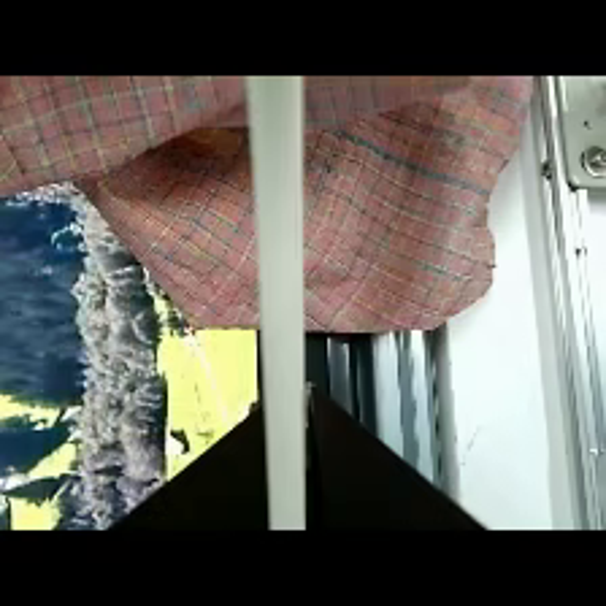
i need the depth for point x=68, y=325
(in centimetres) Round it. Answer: 31 centimetres.
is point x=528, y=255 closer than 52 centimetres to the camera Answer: Yep.
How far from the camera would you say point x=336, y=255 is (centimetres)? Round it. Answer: 35 centimetres.
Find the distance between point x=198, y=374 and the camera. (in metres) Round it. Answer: 0.33 metres.
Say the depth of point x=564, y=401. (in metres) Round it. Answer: 0.38 metres.
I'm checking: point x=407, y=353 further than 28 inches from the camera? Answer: Nope.
